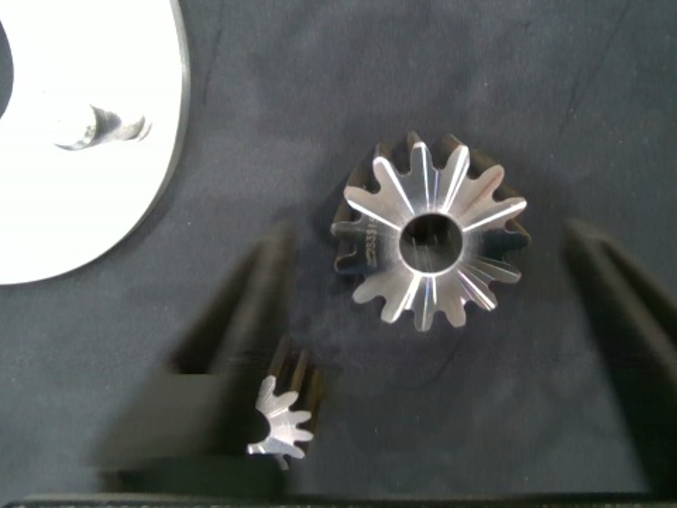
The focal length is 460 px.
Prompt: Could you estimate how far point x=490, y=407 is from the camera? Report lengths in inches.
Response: Around 6.5 in.

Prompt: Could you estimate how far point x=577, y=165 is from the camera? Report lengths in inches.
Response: Around 5.2 in.

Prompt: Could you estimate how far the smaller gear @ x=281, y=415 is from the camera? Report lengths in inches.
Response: Around 5.7 in.

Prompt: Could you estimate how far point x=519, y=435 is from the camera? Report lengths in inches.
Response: Around 6.6 in.

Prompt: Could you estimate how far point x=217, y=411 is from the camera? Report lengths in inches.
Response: Around 2.9 in.

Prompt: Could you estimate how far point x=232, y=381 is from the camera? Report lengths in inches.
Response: Around 3.1 in.

